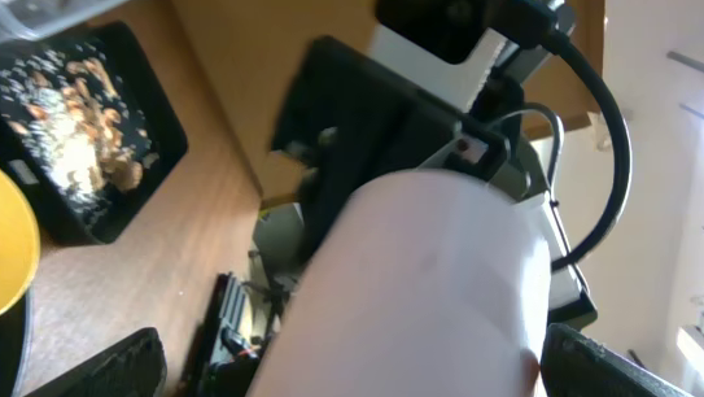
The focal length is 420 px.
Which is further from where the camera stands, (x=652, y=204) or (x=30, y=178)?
(x=652, y=204)

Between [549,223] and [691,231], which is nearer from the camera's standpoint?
[549,223]

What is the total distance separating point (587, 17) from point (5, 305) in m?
0.971

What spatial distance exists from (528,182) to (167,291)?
465 millimetres

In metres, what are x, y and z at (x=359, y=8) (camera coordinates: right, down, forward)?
(0.015, -0.365, 0.808)

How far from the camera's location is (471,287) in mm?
92

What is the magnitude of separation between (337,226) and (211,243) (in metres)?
0.627

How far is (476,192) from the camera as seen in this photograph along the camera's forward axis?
0.363 ft

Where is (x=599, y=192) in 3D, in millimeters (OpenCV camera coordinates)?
(1819, -43, 3061)

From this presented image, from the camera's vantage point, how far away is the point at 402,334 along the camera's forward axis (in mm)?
82

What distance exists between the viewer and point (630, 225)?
3154 millimetres

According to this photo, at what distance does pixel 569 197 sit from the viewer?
3100 millimetres

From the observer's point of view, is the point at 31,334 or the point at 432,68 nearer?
the point at 432,68

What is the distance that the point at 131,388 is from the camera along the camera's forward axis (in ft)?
0.270

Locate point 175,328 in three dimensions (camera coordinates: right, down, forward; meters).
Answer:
(-0.227, 0.168, 0.541)

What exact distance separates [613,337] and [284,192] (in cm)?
386.0

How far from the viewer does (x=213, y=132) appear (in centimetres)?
81.9

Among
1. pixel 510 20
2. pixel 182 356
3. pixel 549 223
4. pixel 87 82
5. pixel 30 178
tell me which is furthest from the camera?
pixel 182 356

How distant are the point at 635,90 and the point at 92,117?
10.284 feet

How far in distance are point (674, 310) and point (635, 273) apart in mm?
546

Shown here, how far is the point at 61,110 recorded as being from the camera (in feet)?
1.445

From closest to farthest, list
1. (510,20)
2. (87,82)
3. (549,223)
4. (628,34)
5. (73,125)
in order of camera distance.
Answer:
(510,20)
(549,223)
(73,125)
(87,82)
(628,34)

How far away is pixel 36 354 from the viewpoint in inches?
13.66
